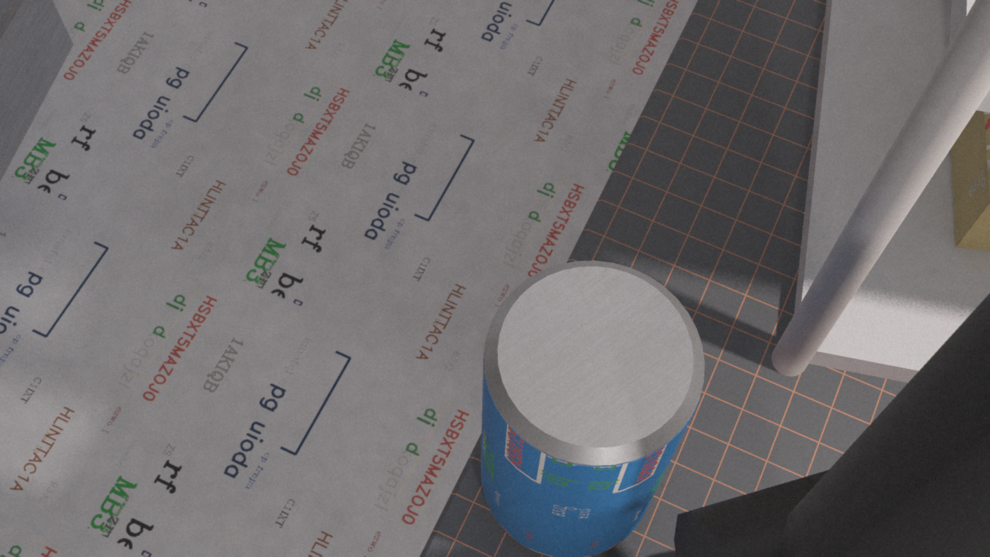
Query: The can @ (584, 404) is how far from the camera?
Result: 35.1 cm
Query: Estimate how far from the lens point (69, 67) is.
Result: 137.6 cm
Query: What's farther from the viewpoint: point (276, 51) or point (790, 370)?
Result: point (276, 51)
